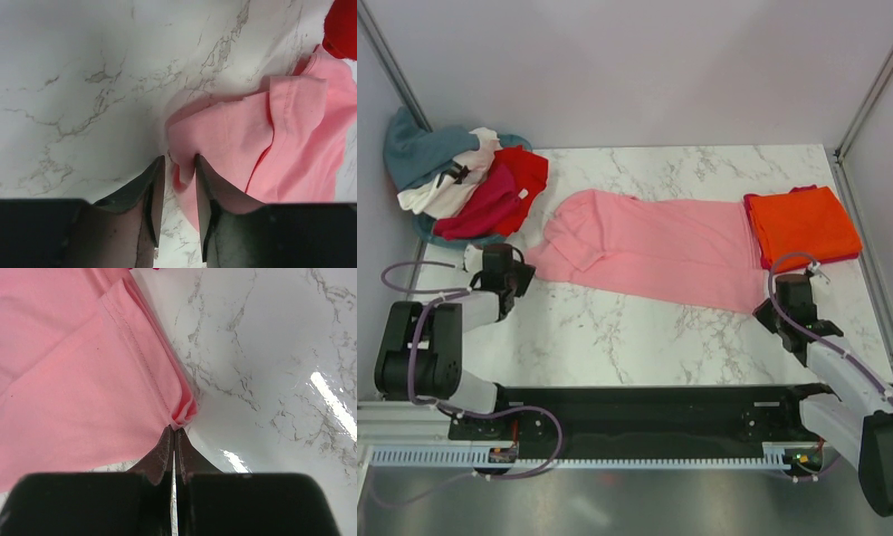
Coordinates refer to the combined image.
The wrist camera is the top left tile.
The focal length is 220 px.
| the pink t-shirt near (x=251, y=145) side-to-side offset | 61 mm right. |
| end effector to the pink t-shirt near (x=251, y=145) axial | 32 mm. |
